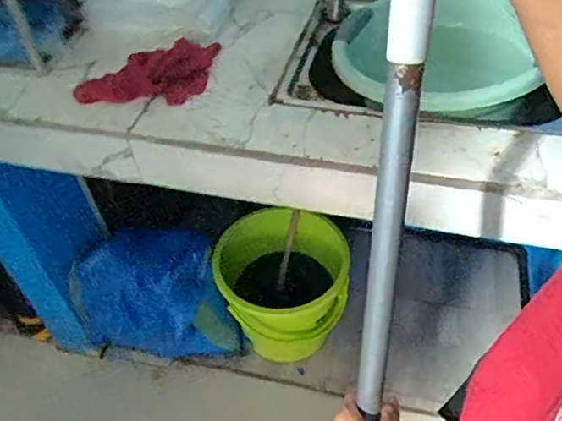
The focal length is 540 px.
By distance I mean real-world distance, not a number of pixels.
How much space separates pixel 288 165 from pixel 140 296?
2.310 feet

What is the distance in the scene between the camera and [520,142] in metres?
0.728

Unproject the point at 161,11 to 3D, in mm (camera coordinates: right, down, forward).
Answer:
(-213, -354, 952)

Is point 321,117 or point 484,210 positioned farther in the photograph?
point 321,117

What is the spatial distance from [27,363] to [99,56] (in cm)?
100.1

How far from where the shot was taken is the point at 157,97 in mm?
836

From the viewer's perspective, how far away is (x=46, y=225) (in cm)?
117.5

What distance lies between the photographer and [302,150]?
75.7 centimetres

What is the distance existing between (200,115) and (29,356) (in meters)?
1.083

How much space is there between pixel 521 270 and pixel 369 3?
3.092 ft

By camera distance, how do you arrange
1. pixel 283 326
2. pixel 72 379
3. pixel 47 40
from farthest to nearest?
pixel 72 379 → pixel 283 326 → pixel 47 40

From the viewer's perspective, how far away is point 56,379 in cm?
161.2

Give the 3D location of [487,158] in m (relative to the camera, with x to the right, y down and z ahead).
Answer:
(0.277, -0.070, 0.716)

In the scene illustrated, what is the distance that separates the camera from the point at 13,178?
1027 millimetres

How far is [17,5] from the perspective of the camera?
0.798 m

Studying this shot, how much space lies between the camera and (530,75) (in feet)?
2.464

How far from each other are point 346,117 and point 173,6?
39.6 cm

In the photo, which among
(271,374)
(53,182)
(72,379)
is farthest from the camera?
(72,379)

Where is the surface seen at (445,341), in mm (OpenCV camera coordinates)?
(464, 369, 1511)

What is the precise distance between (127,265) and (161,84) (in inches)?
22.03

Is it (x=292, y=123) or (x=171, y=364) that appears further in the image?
(x=171, y=364)

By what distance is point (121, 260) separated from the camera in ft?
4.074
